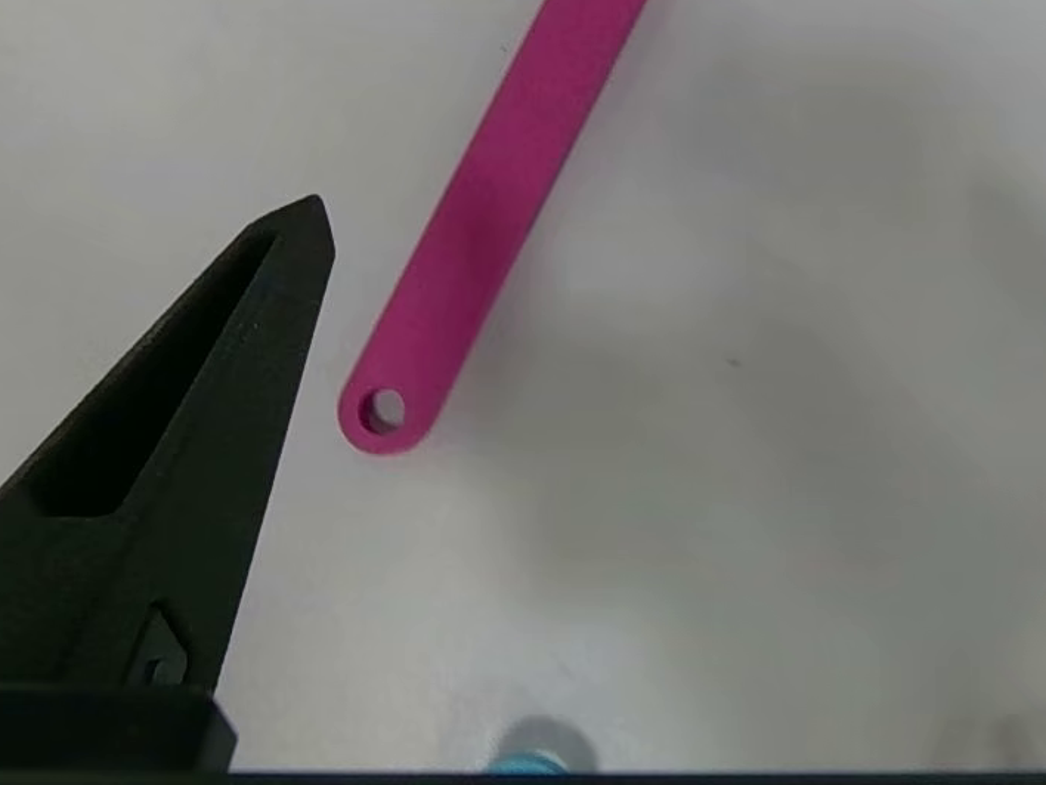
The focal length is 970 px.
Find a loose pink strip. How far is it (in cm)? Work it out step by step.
Position in the image: (507, 170)
Opposite edges: (465, 148), (550, 191)
Span in the image = √((550 - 465)² + (191 - 148)²) = 95 px
Physical span ≈ 1.9 cm
Depth = focal length · physical span / span in the image = 970 · 1.9 / 95 = 19.4 cm
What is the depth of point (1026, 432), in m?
0.185
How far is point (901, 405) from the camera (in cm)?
18.7
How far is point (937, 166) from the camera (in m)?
0.196
